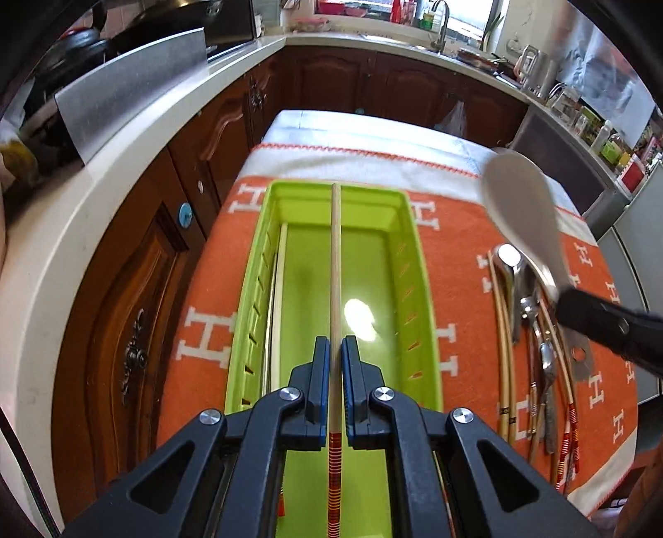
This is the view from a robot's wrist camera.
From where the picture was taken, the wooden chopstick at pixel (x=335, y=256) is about 0.143 m away.
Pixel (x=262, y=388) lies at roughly 0.155 m from the camera.
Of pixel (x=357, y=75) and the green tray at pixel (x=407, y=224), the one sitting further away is pixel (x=357, y=75).
